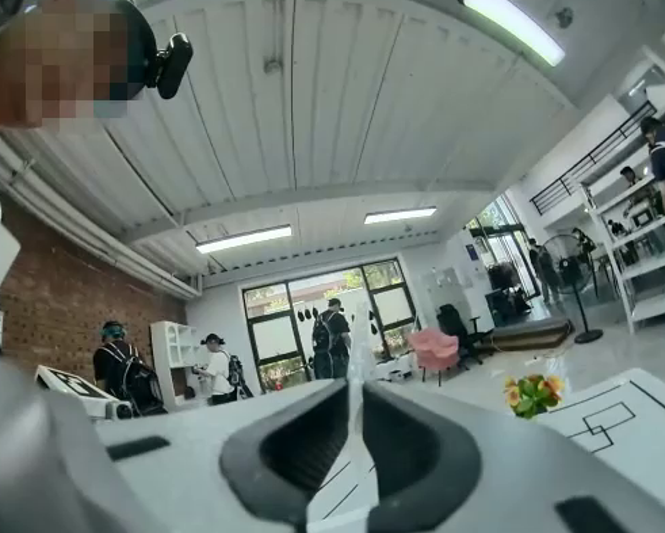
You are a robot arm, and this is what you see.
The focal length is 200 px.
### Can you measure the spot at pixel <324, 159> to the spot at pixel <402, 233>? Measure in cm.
263.3 cm

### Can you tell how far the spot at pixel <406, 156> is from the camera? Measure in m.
2.168 m

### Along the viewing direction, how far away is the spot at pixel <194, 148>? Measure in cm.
151.5 cm

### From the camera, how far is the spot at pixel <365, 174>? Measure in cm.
236.1 cm

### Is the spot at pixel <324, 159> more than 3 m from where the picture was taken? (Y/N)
N

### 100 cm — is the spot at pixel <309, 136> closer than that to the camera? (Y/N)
N

